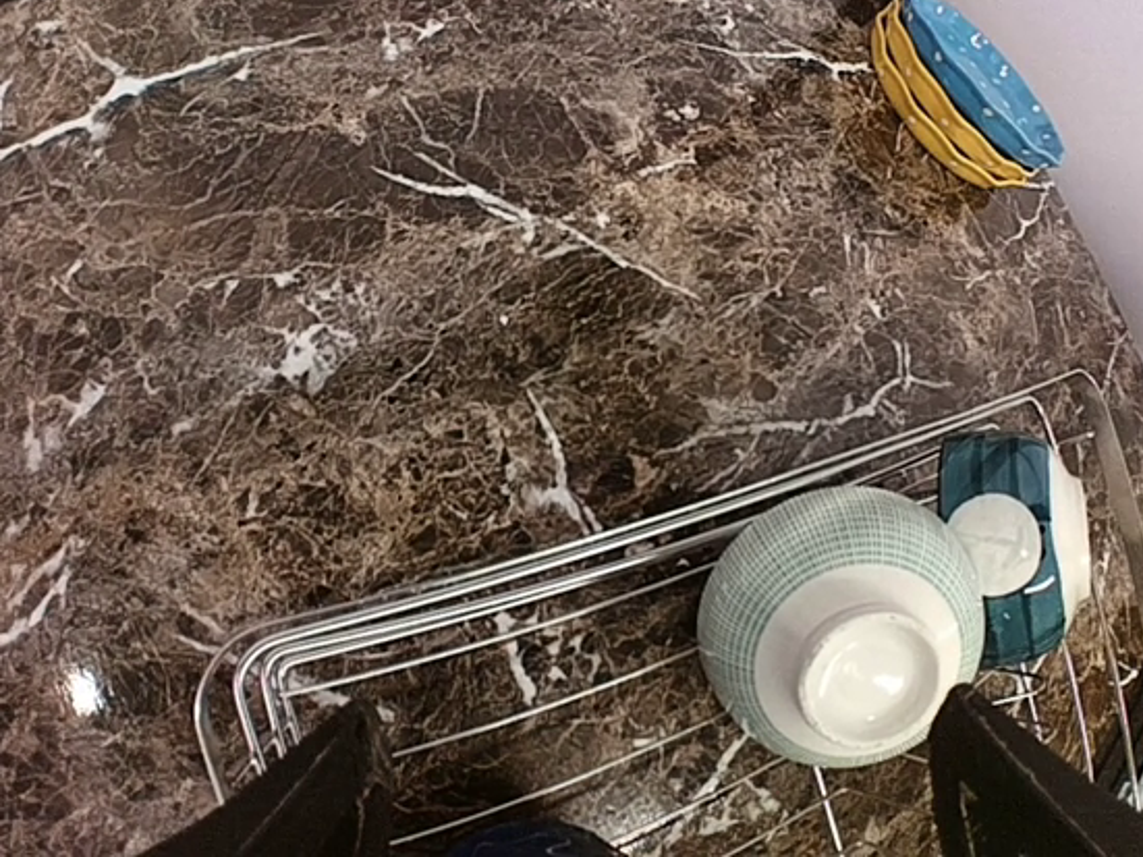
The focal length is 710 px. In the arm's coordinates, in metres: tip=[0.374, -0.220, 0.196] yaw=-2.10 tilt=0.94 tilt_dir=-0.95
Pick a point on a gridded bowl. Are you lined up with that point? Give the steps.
Gridded bowl: at (841, 606)
Where the gripper would land if lowered vertically: (426, 682)
Gap right in the picture ≈ 0.107 m
Gap up in the picture ≈ 0.025 m
Picture right, in the arm's axes = (cos(yaw), sin(yaw)) = (cos(-2.10), sin(-2.10)) = (-0.505, -0.863)
Picture up, in the arm's axes = (-sin(yaw), cos(yaw)) = (0.863, -0.505)
Move = gap right × picture right + gap up × picture up = 0.107 × (-0.505, -0.863) + 0.025 × (0.863, -0.505) = (-0.032, -0.105) m
New position = tip + move = (0.374, -0.220) + (-0.032, -0.105) = (0.342, -0.325) m
Length of the move = √((-0.032)² + (-0.105)²) = 0.110 m
Lined up (within 0.02 m)? 0.110 ≥ 0.02, so no
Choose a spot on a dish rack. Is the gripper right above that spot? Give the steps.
Dish rack: at (532, 681)
Where the gripper would land if lowered vertically: (426, 682)
Gap right in the picture ≈ 0.042 m
Gap up in the picture ≈ 0.002 m
Picture right, in the arm's axes = (cos(yaw), sin(yaw)) = (cos(-2.10), sin(-2.10)) = (-0.505, -0.863)
Picture up, in the arm's axes = (-sin(yaw), cos(yaw)) = (0.863, -0.505)
Move = gap right × picture right + gap up × picture up = 0.042 × (-0.505, -0.863) + 0.002 × (0.863, -0.505) = (-0.019, -0.037) m
New position = tip + move = (0.374, -0.220) + (-0.019, -0.037) = (0.355, -0.257) m
Length of the move = √((-0.019)² + (-0.037)²) = 0.042 m
Lined up (within 0.02 m)? 0.042 ≥ 0.02, so no
